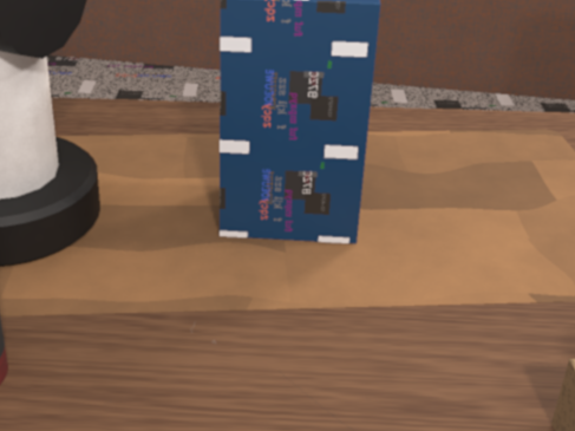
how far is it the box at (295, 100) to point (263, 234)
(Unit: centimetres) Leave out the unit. 9.5
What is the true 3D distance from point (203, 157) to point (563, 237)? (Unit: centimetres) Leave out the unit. 25.8
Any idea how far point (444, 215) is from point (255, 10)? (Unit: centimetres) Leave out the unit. 20.2
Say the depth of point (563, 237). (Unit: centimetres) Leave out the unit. 55.2
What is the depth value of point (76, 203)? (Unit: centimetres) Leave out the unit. 50.6
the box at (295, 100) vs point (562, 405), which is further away box at (295, 100)
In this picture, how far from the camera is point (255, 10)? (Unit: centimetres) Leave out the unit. 45.5
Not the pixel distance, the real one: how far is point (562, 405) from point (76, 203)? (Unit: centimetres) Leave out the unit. 29.4
